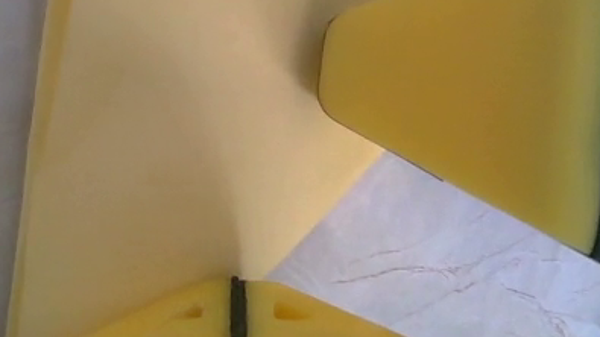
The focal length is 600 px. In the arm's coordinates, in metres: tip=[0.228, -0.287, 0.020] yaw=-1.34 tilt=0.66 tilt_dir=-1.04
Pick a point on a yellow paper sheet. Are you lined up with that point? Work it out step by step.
Yellow paper sheet: pixel (198, 157)
Spot straight below the gripper: (225, 303)
Offset right in the image ≈ -0.004 m
Offset up in the image ≈ 0.027 m
Image right, in the arm's axes = (cos(yaw), sin(yaw)) = (cos(-1.34), sin(-1.34)) = (0.229, -0.973)
Image up, in the arm's axes = (-sin(yaw), cos(yaw)) = (0.973, 0.229)
Move = offset right × image right + offset up × image up = -0.004 × (0.229, -0.973) + 0.027 × (0.973, 0.229) = (0.025, 0.010) m
Goal = tip + move = (0.228, -0.287) + (0.025, 0.010) = (0.253, -0.277) m
Distance to move = √(0.025² + 0.010²) = 0.027 m
Lined up (within 0.02 m)? 0.027 ≥ 0.02, so no
